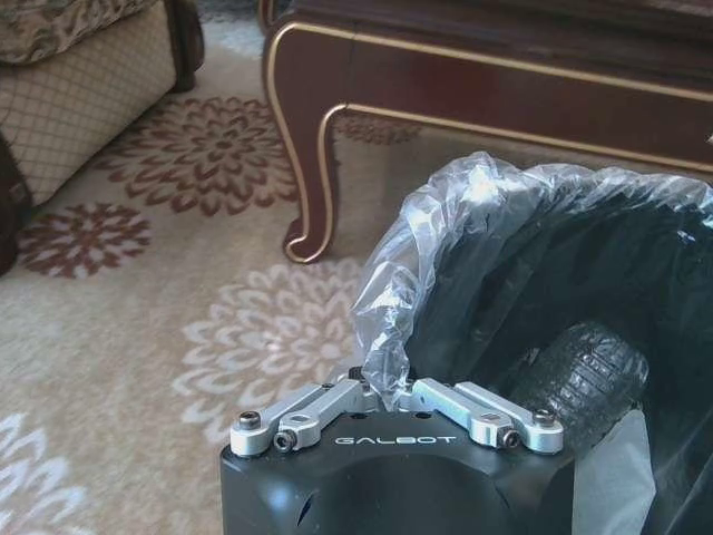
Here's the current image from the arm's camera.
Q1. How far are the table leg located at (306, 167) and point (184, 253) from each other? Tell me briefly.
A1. As the crow flies, the table leg located at (306, 167) to point (184, 253) is 29.5 cm.

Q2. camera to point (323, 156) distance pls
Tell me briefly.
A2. Point (323, 156) appears at a camera distance of 67.7 cm.

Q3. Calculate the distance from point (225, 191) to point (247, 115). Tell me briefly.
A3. The real-world distance between point (225, 191) and point (247, 115) is approximately 38.7 cm.

